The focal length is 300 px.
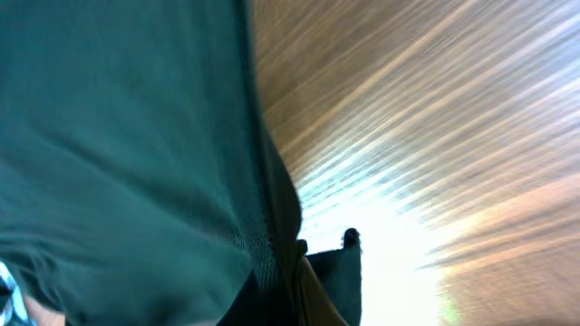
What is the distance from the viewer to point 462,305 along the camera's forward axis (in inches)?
8.61

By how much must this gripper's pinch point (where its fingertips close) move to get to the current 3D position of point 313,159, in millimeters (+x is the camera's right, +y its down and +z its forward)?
(18, -37, 103)

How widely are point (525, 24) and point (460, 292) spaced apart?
0.180 metres

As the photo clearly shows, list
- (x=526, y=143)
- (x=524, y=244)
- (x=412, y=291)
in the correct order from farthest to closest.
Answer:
(x=412, y=291) > (x=524, y=244) > (x=526, y=143)

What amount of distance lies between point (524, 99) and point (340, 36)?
0.317 feet

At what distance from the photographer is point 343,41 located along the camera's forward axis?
15.7 centimetres

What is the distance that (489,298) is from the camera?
20.7 centimetres

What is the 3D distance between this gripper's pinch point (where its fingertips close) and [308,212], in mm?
127

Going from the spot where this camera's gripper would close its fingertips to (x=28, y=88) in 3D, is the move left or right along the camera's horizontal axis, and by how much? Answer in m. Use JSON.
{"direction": "left", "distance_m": 0.171}

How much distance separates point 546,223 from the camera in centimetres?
17.0

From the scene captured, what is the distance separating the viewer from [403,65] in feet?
0.502

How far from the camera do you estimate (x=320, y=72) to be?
16.9 cm

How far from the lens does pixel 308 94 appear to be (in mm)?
177

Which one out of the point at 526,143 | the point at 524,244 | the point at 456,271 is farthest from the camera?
the point at 456,271

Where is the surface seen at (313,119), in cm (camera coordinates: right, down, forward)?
(1.6, -2.7, 18.4)

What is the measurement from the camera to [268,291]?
0.069m

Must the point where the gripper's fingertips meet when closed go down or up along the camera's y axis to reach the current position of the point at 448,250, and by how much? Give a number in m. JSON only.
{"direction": "down", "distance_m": 0.025}

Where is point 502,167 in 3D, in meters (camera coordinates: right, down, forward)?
(0.120, 0.003, 0.162)

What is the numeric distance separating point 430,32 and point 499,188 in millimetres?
99

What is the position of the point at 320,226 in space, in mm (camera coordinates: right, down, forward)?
(25, 49, 224)

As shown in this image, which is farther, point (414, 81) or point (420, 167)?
point (420, 167)

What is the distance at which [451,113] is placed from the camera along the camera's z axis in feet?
0.515

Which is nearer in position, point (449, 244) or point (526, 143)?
point (526, 143)

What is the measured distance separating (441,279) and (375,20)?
0.603 ft

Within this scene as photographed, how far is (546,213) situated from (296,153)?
150 mm

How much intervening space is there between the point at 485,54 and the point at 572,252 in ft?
0.436

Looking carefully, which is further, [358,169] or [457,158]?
[358,169]
